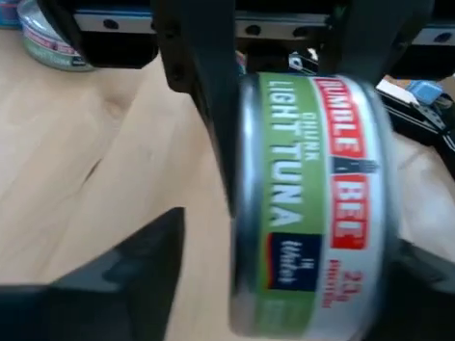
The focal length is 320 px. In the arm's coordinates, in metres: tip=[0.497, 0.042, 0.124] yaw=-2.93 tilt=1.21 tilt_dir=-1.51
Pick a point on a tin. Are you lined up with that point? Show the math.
Tin: at (311, 201)
Going straight down, the gripper lands at: (250, 226)
Gap right in the picture ≈ -0.003 m
Gap up in the picture ≈ -0.020 m (measured in the arm's xy plane; from this camera angle, the point appears above the landing spot)
Picture right, in the arm's axes = (cos(yaw), sin(yaw)) = (cos(-2.93), sin(-2.93)) = (-0.978, -0.210)
Picture up, in the arm's axes = (-sin(yaw), cos(yaw)) = (0.210, -0.978)
Move = gap right × picture right + gap up × picture up = -0.003 × (-0.978, -0.210) + (-0.020) × (0.210, -0.978) = (-0.001, 0.020) m
New position = tip + move = (0.497, 0.042) + (-0.001, 0.020) = (0.496, 0.062) m
Length of the move = √((-0.001)² + 0.020²) = 0.02002 m
Lined up (within 0.02 m)? 0.02002 ≥ 0.02, so no
